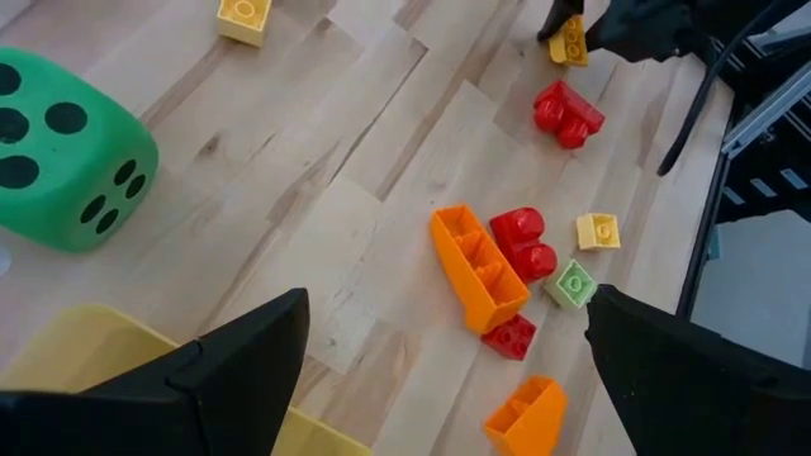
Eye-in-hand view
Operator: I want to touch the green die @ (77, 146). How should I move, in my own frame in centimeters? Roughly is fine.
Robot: Left: 17 cm, up: 3 cm, forward: 10 cm
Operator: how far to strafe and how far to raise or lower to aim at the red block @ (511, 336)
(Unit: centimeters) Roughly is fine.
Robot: Right: 7 cm, down: 13 cm
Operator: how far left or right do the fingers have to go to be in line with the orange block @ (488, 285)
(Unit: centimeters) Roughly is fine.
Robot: Right: 5 cm
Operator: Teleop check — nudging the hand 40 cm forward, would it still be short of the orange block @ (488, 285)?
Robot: No
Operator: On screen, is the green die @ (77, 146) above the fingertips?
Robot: Yes
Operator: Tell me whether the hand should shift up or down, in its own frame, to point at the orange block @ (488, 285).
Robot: Down
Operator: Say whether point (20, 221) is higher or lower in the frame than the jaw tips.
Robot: Higher
